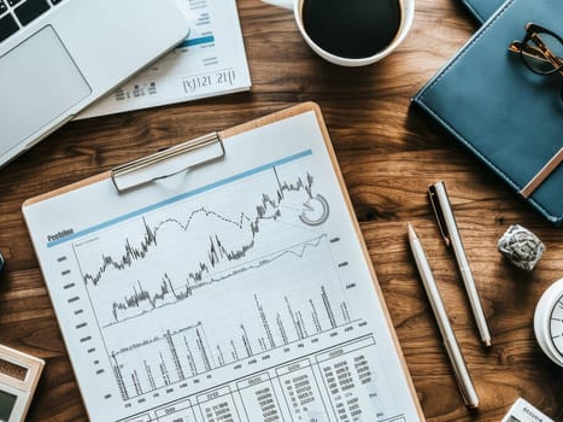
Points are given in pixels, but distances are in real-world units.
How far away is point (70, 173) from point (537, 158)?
0.53 metres

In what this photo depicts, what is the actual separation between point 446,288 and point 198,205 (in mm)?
298

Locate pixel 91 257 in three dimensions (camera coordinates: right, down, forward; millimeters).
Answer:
(-215, 52, 747)

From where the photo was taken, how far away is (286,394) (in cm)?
74

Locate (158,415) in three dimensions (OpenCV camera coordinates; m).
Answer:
(-0.14, 0.23, 0.74)

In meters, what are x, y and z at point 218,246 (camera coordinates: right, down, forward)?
(-0.07, 0.04, 0.75)

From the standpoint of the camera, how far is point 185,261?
0.75 meters

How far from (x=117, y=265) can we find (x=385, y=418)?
344 millimetres

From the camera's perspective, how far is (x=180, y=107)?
77 cm

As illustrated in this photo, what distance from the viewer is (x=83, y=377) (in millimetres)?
737

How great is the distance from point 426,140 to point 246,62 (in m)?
0.23

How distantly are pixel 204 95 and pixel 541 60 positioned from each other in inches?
14.9

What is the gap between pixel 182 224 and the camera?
75 cm

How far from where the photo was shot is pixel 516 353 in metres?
0.77

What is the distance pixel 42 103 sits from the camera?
2.41 feet

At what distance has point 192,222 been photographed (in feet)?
2.48

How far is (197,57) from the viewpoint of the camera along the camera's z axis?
2.53ft

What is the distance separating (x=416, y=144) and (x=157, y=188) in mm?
304
